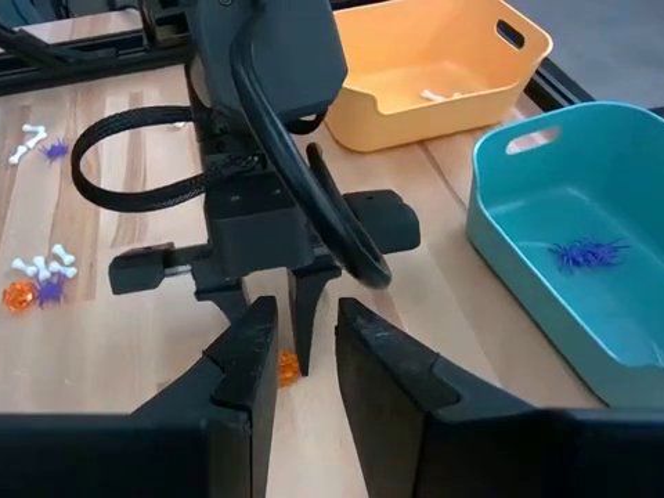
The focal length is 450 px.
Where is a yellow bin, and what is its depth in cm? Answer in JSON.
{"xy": [455, 50], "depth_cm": 49.2}
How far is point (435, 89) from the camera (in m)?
0.479
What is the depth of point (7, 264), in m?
0.375
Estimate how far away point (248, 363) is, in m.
0.071
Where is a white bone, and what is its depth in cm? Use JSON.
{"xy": [68, 257], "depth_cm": 37.1}
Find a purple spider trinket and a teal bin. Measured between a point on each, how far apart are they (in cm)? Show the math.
Purple spider trinket: at (587, 253), depth ≈ 33.5 cm
Teal bin: at (614, 184), depth ≈ 34.9 cm
Gap across the image ≈ 6.3 cm
Depth gap = 34.9 − 33.5 = 1.4 cm
Distance = √(gap across the image² + depth gap²) = √(6.3² + 1.4²) = 6.5 cm
